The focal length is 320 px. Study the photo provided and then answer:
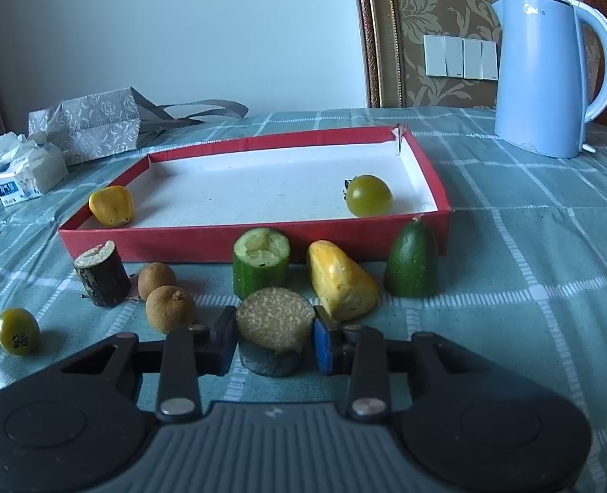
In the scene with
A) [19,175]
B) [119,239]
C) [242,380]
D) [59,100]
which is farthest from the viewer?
[59,100]

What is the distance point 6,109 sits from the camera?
2.442 feet

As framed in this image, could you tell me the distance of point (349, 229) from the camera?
19.5 cm

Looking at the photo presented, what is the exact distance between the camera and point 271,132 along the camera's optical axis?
0.49 m

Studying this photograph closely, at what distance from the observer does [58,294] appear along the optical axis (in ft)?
0.70

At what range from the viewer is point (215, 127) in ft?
1.85

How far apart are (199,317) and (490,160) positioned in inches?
14.07

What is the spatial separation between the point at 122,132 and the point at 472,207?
0.55 metres

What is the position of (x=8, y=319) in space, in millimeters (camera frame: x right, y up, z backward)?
(-196, -52, -148)

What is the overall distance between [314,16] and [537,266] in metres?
0.68

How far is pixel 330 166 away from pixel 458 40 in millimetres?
491

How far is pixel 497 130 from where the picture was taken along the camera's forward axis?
1.354ft

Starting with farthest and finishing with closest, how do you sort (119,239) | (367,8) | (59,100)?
(59,100)
(367,8)
(119,239)

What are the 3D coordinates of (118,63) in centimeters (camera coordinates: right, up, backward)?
(-49.5, 50.0, -68.1)

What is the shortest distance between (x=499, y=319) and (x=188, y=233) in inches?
7.98

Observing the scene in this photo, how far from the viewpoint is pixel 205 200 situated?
31.0 cm

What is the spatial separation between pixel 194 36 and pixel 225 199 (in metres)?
0.60

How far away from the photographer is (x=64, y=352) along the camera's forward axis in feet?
0.54

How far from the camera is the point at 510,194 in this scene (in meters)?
0.27

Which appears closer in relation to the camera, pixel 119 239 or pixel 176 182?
pixel 119 239

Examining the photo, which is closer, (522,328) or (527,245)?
(522,328)

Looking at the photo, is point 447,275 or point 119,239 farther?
point 119,239

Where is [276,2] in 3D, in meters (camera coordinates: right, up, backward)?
(-0.047, 0.547, -0.584)
